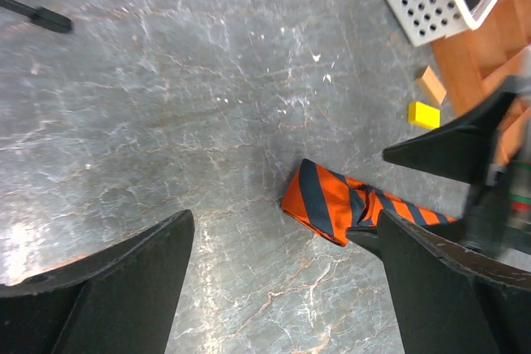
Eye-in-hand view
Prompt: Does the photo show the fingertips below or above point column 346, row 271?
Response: above

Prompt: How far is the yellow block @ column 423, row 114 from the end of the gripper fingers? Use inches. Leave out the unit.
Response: 13.1

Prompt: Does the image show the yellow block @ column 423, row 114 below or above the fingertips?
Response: above

